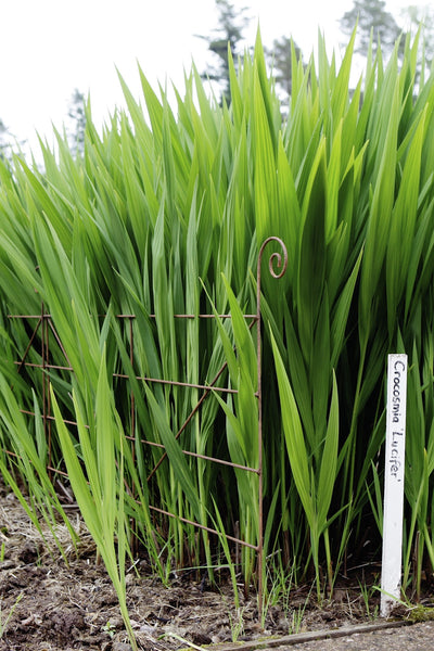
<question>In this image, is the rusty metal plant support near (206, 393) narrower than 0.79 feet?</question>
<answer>No.</answer>
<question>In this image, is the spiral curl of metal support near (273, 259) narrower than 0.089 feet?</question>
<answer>No.</answer>
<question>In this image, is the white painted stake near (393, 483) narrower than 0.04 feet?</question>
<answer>No.</answer>
